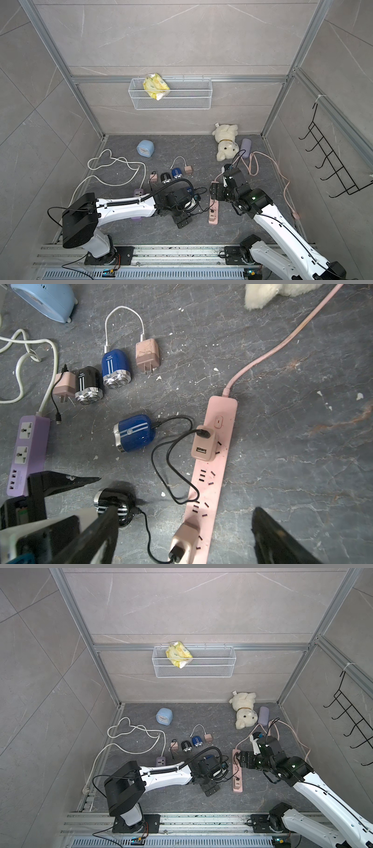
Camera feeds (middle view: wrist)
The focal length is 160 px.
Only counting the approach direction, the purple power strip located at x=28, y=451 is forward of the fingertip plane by 20.7 centimeters.
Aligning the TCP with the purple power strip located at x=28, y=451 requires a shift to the left.
